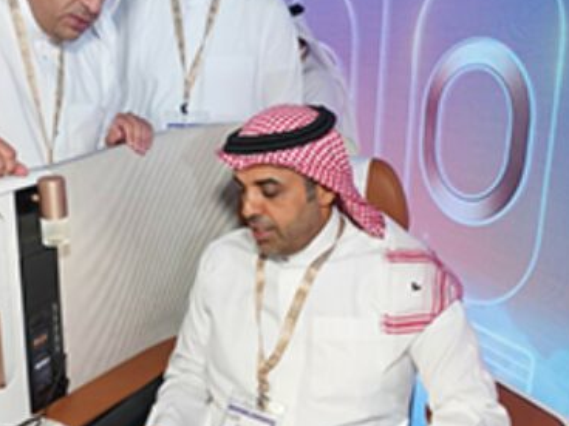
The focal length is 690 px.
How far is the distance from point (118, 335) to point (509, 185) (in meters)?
1.37

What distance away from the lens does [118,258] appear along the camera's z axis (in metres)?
1.43

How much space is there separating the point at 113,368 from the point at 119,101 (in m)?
0.86

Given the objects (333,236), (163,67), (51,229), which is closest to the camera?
(51,229)

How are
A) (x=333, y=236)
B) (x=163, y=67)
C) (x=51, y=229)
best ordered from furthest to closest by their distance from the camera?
(x=163, y=67) > (x=333, y=236) > (x=51, y=229)

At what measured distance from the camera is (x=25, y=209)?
113 cm

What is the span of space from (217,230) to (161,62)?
72 cm

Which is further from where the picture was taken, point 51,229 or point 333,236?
point 333,236

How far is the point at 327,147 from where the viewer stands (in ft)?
4.26

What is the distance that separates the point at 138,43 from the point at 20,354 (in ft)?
4.56

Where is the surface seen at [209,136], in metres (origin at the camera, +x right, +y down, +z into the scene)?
(-0.21, -0.20, 1.82)

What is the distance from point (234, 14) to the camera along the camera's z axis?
230 centimetres

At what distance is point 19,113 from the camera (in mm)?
1669

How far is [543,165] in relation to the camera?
217 cm

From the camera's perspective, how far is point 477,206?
2390mm

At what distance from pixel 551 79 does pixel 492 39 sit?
294mm

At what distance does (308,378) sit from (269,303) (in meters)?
0.17

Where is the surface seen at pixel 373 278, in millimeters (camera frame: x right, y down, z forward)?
(166, 133, 1360)

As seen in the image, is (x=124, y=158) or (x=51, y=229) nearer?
(x=51, y=229)

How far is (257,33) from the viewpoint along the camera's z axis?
2.30 m

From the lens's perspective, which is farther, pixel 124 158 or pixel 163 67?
pixel 163 67

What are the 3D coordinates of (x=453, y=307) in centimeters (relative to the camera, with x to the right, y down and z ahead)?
(32, 19, 134)

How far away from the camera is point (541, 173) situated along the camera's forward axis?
2179 millimetres
